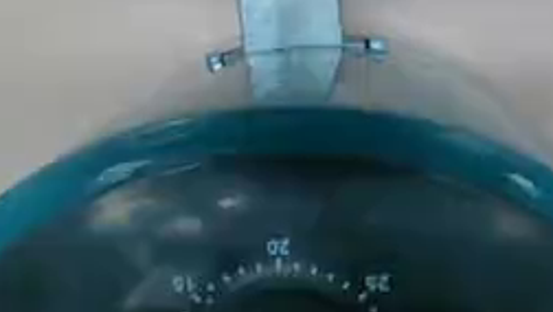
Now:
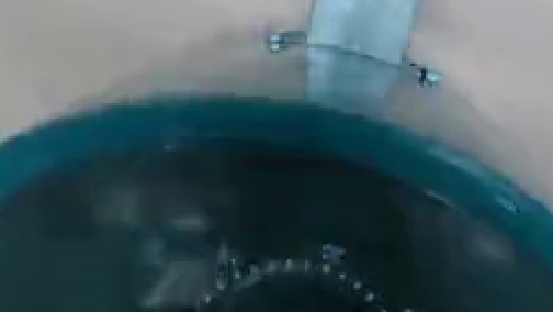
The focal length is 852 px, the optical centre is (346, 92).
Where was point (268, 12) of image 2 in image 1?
[216, 36]
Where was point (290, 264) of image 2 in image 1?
[244, 270]
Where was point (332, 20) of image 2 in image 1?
[262, 23]
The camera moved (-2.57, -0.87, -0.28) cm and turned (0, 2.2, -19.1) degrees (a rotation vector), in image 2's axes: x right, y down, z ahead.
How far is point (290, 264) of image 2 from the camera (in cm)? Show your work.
Same point in image 1: (244, 270)
Lens distortion: small
With the camera's turn undone = (244, 270) rotated by (0, -2.2, 19.1) degrees = (158, 222)
Shift in x = 158 - 290 = -132 px
Pixels from centre = 158 - 346 = -188 px
Depth = (focal length * move right - pixels from centre * move ahead) / shift = (852 * (-2.57) - (-188) * (-0.28)) / (-132) = (-2189.64 - 52.64) / (-132) = -2242.28 / (-132) = 17.0 cm
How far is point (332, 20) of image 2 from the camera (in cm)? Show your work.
Same point in image 1: (262, 23)
Lens distortion: small
With the camera's turn undone = (262, 23) rotated by (0, -2.2, 19.1) degrees = (257, -6)
Shift in x = 257 - 332 = -75 px
Pixels from centre = 257 - 346 = -89 px
Depth = (focal length * move right - pixels from centre * move ahead) / shift = (852 * (-2.57) - (-89) * (-0.28)) / (-75) = (-2189.64 - 24.92) / (-75) = -2214.56 / (-75) = 29.5 cm
